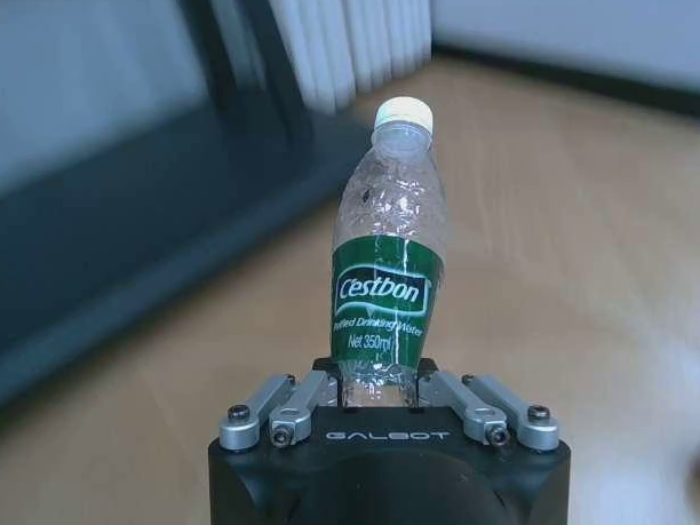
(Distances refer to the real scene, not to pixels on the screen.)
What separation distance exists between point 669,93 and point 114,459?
35.49 inches

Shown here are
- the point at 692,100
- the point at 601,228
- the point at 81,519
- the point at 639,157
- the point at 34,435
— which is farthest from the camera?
the point at 692,100

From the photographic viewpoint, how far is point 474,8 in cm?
90.3

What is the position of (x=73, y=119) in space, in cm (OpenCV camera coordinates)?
(-44.5, -23.0, 71.8)

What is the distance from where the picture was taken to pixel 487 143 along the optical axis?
0.617 meters

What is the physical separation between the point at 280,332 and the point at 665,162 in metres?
0.519

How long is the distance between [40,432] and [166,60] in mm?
648

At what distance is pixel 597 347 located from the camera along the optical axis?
394 mm

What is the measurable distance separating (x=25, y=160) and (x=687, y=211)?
2.985 feet

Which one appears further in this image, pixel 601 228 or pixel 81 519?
pixel 601 228

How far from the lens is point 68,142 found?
28.46 inches

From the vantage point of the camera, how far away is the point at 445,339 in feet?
1.352

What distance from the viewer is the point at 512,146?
60.9 cm

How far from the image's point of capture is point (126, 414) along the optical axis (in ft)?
1.263

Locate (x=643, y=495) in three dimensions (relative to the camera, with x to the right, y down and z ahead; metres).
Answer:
(0.207, 0.165, 0.313)

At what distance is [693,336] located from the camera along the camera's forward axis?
394 mm

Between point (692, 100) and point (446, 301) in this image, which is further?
point (692, 100)

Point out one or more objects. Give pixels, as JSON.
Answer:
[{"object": "bottle", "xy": [387, 291]}]
